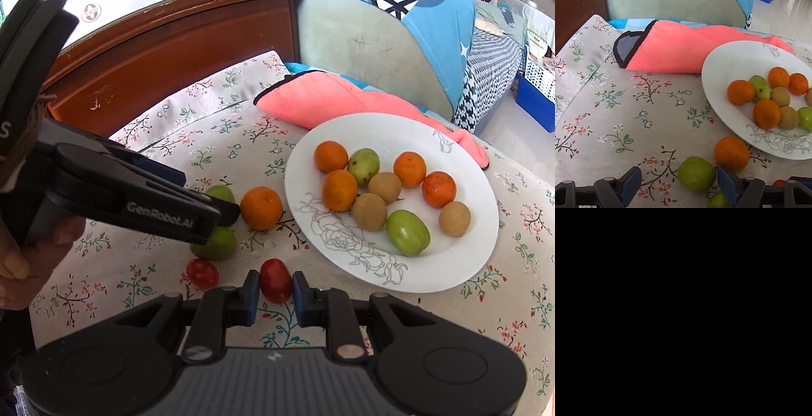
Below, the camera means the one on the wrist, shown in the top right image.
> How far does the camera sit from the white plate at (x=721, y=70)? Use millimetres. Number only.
248
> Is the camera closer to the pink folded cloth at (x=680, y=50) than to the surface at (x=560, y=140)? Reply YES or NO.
NO
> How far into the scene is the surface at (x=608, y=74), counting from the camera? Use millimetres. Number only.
263
